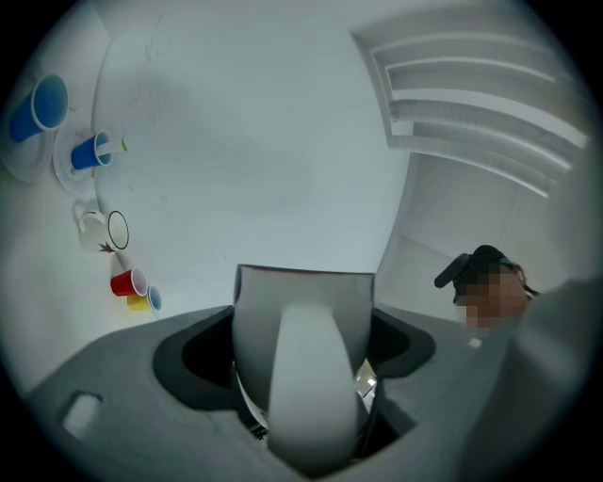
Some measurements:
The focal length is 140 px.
Of the spot at (x=389, y=340) and the spot at (x=424, y=290), the camera is farther from the spot at (x=424, y=290).
Between the spot at (x=393, y=153) and the spot at (x=377, y=242), the object deeper in the scene is the spot at (x=377, y=242).
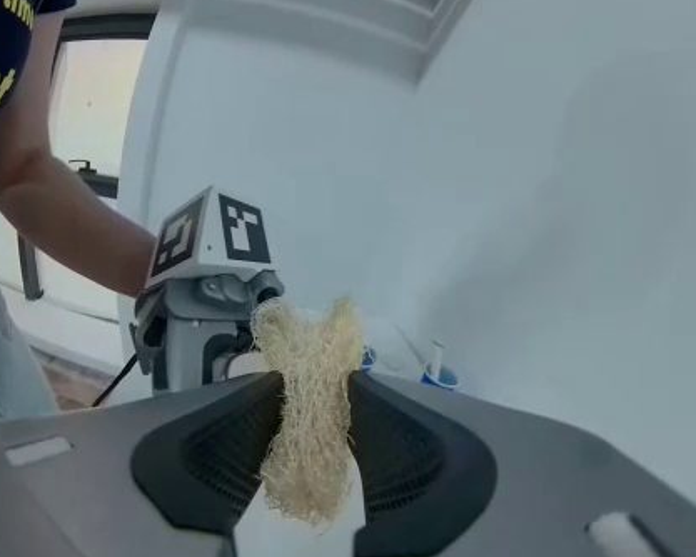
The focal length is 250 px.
Between the spot at (x=302, y=127) and the spot at (x=174, y=346), the object deeper in the scene is the spot at (x=302, y=127).
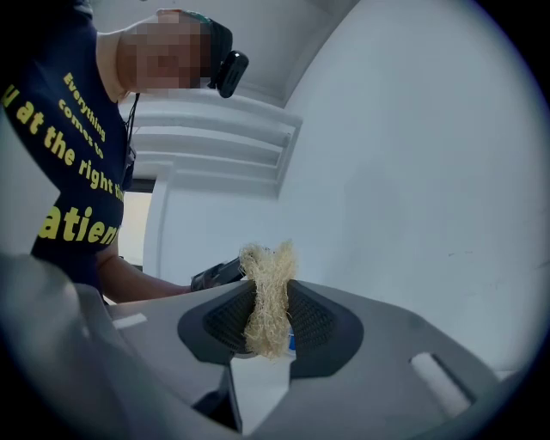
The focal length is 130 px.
Between the spot at (x=382, y=231) and the spot at (x=263, y=182), the object deeper in the scene is the spot at (x=263, y=182).
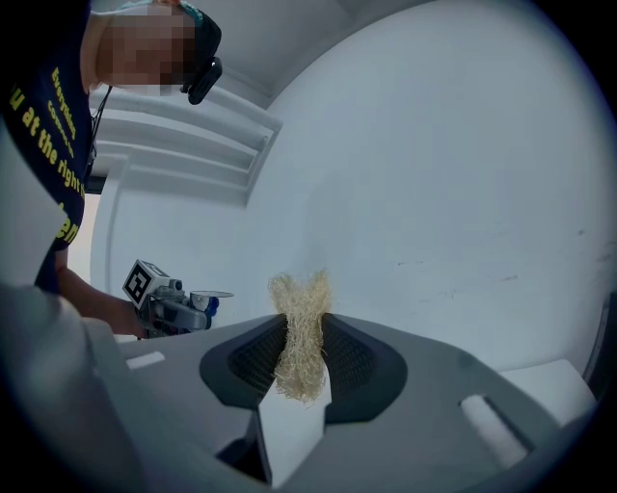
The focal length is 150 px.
Between the spot at (x=413, y=314) and the spot at (x=268, y=173), the object deeper in the scene is the spot at (x=268, y=173).
